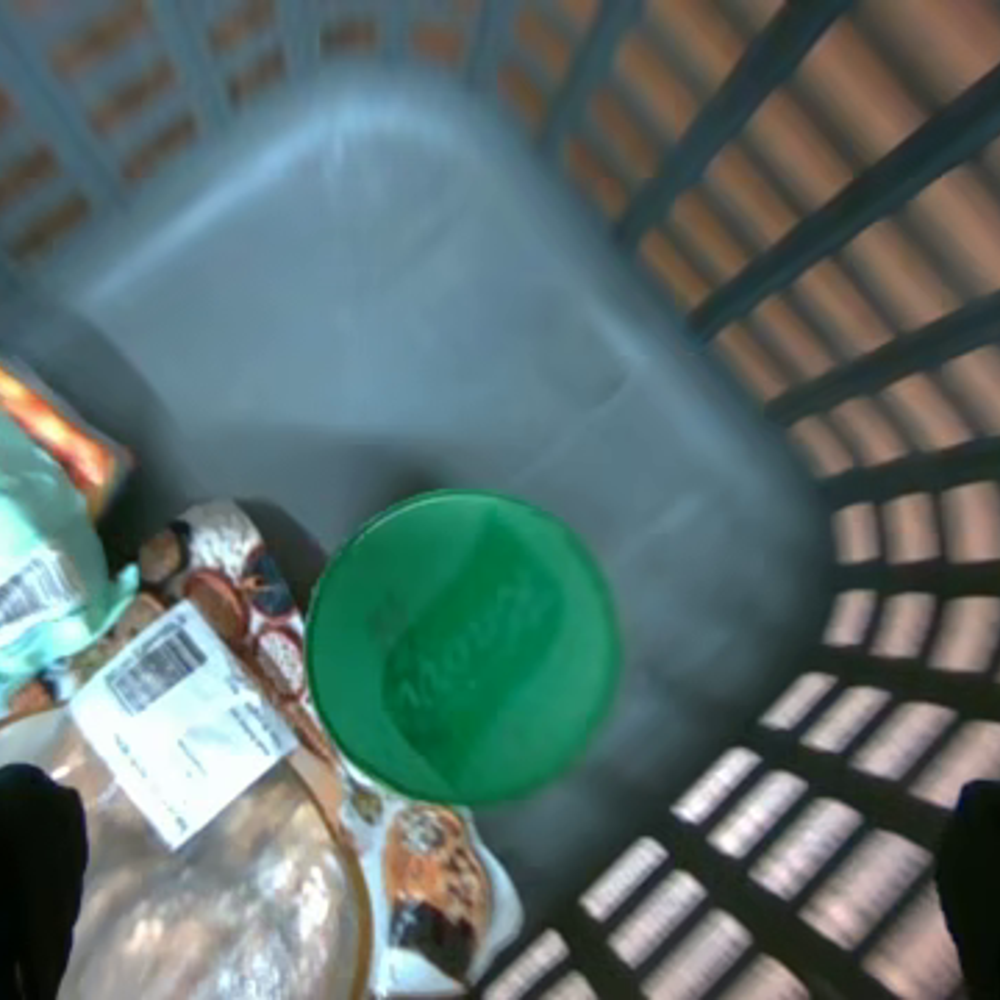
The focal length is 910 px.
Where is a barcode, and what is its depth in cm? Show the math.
Position in the image: (173, 656)
Endpoints: (117, 696), (191, 642)
Span in the image = √((191 - 117)² + (696 - 642)²) = 92 px
Actual span ≈ 2.2 cm
Distance = focal length · actual span / span in the image = 910 · 2.2 / 92 = 21.8 cm
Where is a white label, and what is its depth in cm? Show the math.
Position in the image: (179, 723)
Endpoints: (120, 650), (236, 795)
Span in the image = √((236 - 120)² + (795 - 650)²) = 186 px
Actual span ≈ 4.7 cm
Distance = focal length · actual span / span in the image = 910 · 4.7 / 186 = 23.0 cm
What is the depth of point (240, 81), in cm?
24.5
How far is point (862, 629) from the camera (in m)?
0.247
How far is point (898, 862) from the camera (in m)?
0.179
